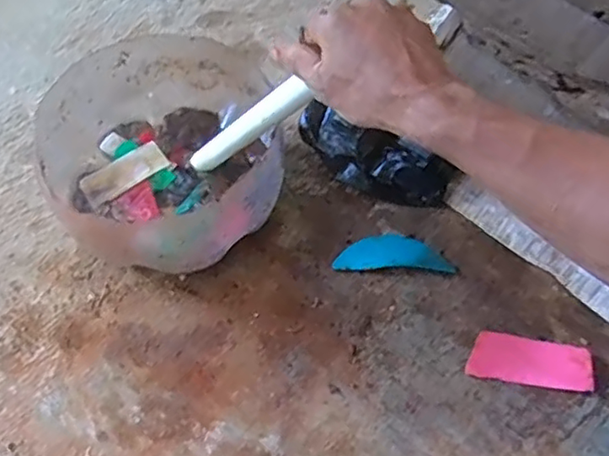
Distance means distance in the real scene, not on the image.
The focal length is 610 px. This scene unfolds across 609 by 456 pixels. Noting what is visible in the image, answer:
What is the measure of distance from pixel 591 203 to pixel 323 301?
31.4 cm

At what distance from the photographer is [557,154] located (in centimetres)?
37.3

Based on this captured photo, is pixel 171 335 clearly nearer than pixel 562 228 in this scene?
No

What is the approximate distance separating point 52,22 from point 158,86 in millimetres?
255

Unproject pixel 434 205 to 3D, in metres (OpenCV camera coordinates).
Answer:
(0.143, -0.025, 0.691)

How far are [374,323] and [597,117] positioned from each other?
27.4 centimetres

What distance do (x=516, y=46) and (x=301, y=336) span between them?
0.34 metres

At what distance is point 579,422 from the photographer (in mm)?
563

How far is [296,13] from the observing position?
86.2 centimetres

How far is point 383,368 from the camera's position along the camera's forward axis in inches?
23.31

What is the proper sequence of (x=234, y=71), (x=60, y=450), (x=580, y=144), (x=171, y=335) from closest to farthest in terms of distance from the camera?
(x=580, y=144) → (x=60, y=450) → (x=171, y=335) → (x=234, y=71)

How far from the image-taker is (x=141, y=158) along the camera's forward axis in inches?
26.71

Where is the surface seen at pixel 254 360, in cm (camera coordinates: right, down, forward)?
(-4.8, 12.8, 59.3)

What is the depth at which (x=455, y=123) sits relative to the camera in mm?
396

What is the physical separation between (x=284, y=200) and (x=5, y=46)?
460 mm

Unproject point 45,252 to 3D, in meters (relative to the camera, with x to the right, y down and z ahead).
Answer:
(-0.282, 0.027, 0.655)

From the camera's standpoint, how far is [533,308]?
62.3cm

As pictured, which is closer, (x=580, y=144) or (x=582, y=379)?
(x=580, y=144)

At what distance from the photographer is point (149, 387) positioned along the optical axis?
0.58 m

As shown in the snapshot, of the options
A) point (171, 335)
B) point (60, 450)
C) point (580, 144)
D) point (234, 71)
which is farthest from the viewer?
point (234, 71)

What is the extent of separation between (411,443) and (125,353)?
0.28 m

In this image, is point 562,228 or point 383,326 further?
point 383,326

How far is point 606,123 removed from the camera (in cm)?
54.1
